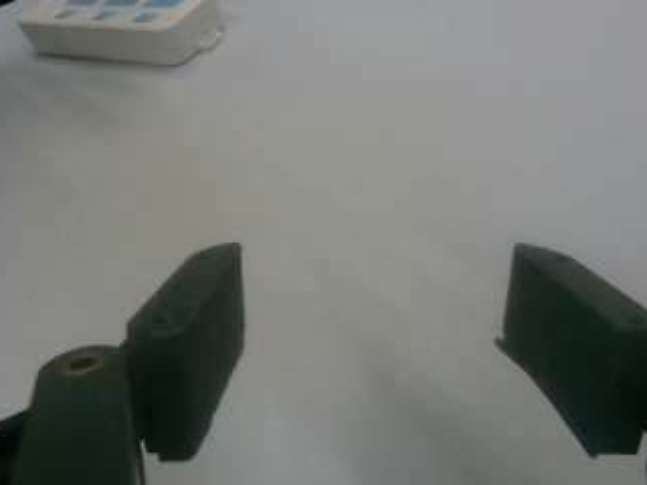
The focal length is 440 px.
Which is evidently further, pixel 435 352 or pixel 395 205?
pixel 395 205

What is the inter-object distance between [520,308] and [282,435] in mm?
99

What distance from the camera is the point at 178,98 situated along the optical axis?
0.976ft

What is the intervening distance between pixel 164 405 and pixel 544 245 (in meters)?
0.166

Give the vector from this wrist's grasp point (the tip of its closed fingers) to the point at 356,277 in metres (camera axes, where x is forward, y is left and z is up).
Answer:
(0.076, -0.002, -0.007)

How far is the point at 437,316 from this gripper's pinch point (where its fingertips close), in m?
0.071

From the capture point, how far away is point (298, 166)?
0.776 ft

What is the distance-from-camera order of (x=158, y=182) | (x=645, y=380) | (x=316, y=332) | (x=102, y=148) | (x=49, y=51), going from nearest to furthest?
(x=645, y=380)
(x=316, y=332)
(x=158, y=182)
(x=102, y=148)
(x=49, y=51)

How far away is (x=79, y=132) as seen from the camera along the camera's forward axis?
291 mm

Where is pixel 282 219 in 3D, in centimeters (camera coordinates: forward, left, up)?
(21.5, 2.0, 1.1)

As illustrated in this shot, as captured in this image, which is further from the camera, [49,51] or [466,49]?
[49,51]

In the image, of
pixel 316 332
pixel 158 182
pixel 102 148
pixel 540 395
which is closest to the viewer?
pixel 540 395

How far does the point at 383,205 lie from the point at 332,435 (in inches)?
4.22

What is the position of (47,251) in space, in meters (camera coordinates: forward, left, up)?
(0.227, 0.141, -0.005)

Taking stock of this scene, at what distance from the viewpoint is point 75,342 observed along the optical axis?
190 mm

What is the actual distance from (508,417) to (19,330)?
0.207m

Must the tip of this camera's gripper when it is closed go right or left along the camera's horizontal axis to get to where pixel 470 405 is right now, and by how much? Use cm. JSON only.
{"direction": "right", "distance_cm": 3.8}

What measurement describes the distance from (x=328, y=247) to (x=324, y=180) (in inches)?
1.71

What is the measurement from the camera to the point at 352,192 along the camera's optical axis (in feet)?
0.717

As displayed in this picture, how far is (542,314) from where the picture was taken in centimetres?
8.5

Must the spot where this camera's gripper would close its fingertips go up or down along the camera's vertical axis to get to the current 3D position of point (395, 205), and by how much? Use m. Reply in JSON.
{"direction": "up", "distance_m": 0.026}

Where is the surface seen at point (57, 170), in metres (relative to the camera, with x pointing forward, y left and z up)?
(0.269, 0.161, 0.043)

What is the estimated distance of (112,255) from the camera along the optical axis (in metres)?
0.219

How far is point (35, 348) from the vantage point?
19.2cm

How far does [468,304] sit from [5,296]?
0.214 meters

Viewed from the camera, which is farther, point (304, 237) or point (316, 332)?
point (304, 237)

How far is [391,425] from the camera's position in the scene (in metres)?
0.149
